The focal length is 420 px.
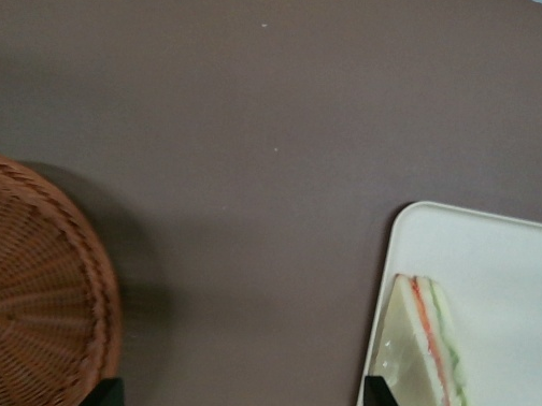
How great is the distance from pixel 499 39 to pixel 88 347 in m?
0.496

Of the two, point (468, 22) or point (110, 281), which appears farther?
point (468, 22)

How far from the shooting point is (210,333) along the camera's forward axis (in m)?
0.409

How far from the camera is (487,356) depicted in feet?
1.354

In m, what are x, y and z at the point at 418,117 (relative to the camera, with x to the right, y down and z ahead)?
(0.149, -0.086, 0.411)

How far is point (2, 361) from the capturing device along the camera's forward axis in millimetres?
387

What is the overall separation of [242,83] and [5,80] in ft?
0.708

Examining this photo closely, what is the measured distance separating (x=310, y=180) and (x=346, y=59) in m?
0.125

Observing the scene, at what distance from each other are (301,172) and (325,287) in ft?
0.382

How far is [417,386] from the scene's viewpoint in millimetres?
358

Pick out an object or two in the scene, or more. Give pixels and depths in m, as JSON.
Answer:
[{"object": "reddish-brown wicker basket", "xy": [18, 304], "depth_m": 0.388}, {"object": "sandwich", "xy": [433, 354], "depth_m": 0.360}]

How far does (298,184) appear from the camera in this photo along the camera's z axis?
0.410 m

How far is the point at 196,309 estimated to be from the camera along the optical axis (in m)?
0.408

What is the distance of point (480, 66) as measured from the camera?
411mm

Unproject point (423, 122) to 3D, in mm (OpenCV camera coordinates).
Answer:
(153, -81, 411)

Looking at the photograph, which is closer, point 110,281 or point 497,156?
point 110,281

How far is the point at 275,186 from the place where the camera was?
40.9 cm
